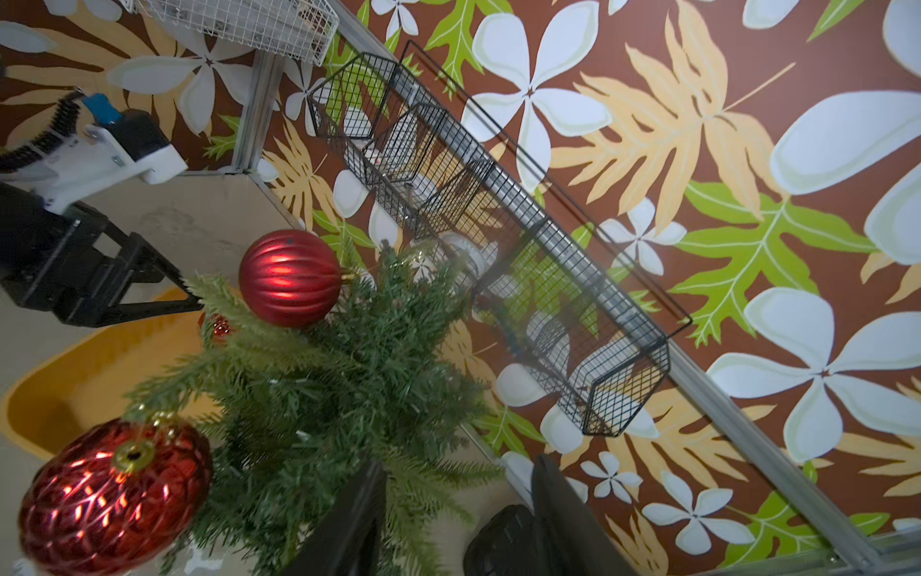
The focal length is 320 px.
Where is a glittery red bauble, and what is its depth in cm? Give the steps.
Position in the image: (289, 267)
Edge pixels: (283, 325), (297, 230)
Apparent size = √((297 - 283)² + (325 - 230)²) = 96 px
Real size ≈ 5.3 cm
Distance from the camera = focal length · real size / apparent size = 320 · 5.3 / 96 = 17.7 cm
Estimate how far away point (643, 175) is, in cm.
42.5
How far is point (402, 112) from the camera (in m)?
0.56
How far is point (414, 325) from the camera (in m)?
0.20
